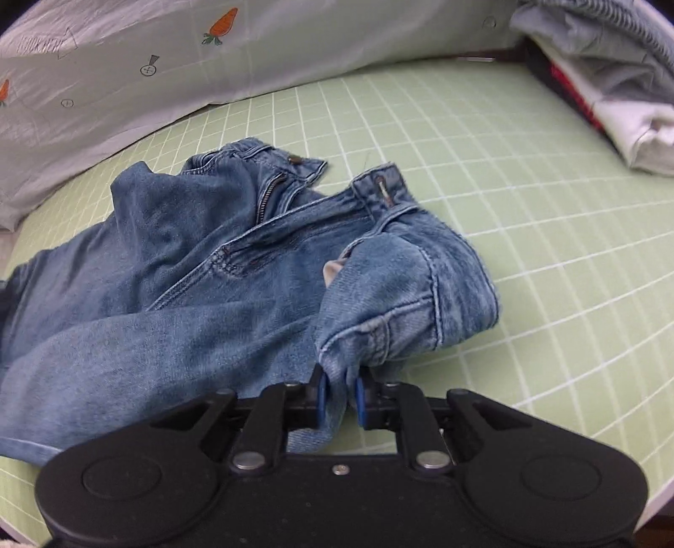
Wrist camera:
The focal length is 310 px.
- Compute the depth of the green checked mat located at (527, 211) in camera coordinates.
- 24.9 cm
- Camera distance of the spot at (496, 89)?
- 36.0 cm
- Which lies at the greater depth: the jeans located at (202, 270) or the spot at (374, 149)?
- the spot at (374, 149)
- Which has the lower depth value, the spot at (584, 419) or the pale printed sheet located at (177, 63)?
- the spot at (584, 419)
